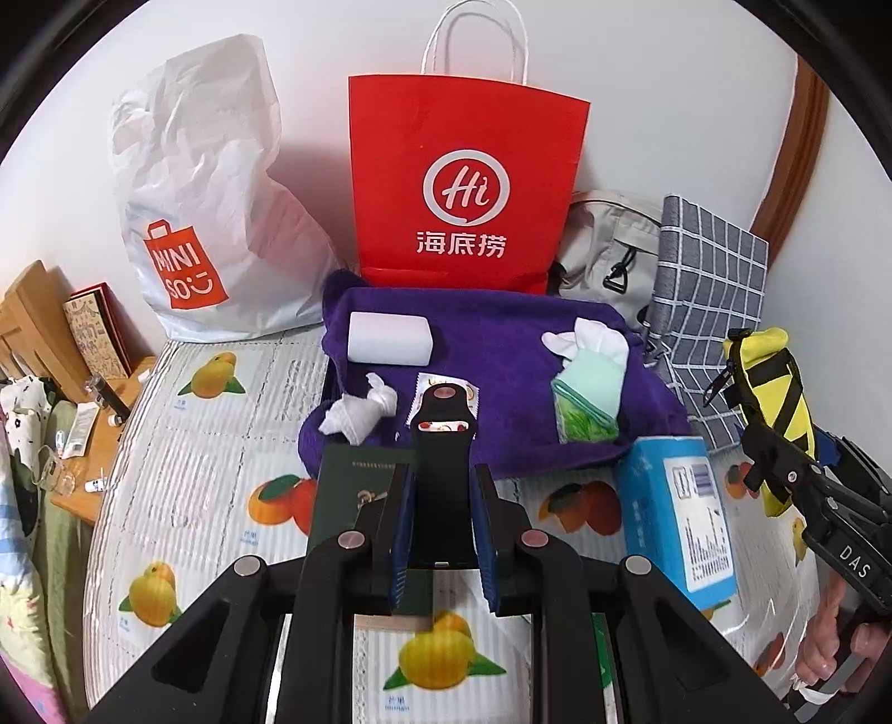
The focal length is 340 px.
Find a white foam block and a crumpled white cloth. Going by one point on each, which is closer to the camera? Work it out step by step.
White foam block: pixel (391, 337), depth ≈ 32.4 cm
Crumpled white cloth: pixel (360, 415), depth ≈ 25.8 cm
Depths: 25.8 < 32.4
Answer: crumpled white cloth
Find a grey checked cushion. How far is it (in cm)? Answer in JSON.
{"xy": [708, 290], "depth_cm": 32.0}
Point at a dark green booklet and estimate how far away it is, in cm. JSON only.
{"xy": [357, 490], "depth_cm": 20.5}
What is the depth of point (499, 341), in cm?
38.3
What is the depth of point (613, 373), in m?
0.305
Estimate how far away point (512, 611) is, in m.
0.063
